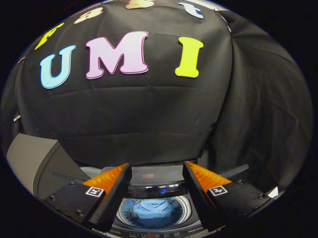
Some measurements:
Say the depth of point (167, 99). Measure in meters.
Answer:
0.634m
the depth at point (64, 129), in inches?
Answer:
23.0in
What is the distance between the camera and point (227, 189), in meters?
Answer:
0.062m
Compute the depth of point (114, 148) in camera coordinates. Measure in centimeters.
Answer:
73.9cm
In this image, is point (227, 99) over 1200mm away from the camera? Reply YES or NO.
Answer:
NO
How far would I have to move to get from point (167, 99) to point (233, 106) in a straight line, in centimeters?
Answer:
46.5cm
